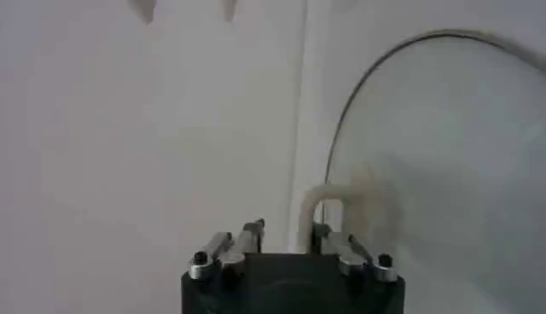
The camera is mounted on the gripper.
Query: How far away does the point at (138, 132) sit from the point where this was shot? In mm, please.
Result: 516 mm
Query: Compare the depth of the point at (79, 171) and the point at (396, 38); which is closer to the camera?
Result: The point at (396, 38)
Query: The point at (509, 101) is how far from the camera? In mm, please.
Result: 121 mm
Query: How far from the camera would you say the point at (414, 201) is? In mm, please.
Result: 184 mm
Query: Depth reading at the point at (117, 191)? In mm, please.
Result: 538 mm
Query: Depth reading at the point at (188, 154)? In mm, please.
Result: 534 mm
